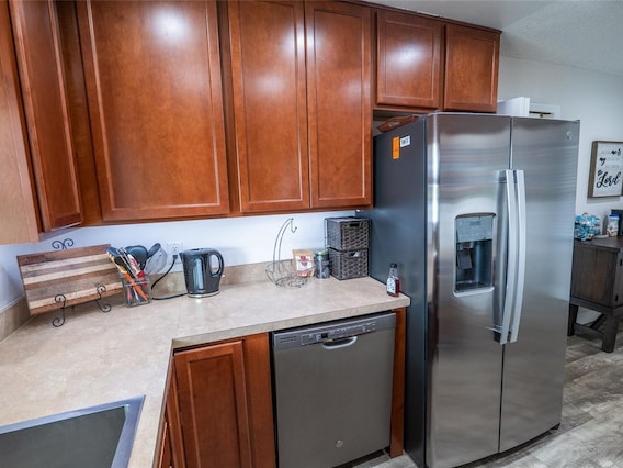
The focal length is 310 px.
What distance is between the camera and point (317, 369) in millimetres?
1397

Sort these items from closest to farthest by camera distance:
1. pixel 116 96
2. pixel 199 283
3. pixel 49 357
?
pixel 49 357 < pixel 116 96 < pixel 199 283

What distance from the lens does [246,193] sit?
5.00ft

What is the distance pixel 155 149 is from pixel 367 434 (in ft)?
5.63

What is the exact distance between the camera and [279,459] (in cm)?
144

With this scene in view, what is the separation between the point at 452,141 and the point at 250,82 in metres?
0.96

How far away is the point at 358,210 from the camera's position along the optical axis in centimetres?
189

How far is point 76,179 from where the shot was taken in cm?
127

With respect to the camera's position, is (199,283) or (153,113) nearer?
(153,113)

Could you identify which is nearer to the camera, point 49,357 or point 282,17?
point 49,357

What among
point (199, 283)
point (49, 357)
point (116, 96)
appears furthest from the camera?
point (199, 283)

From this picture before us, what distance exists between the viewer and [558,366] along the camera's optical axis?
5.52 ft

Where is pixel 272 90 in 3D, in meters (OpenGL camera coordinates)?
(-0.19, 0.70, -1.50)

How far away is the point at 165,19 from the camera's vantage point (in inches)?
52.2

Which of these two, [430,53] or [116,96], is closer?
[116,96]

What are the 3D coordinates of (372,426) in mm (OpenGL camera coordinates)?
(312, -983, -1562)

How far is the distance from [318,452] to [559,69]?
11.3ft

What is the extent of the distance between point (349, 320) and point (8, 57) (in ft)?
4.78

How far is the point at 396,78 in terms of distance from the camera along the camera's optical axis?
66.4 inches

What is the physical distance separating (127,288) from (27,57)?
986 mm

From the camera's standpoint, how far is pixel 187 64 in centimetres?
137

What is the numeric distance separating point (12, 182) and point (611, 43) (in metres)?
3.49

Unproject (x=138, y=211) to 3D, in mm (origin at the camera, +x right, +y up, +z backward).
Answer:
(-773, 100, -1394)
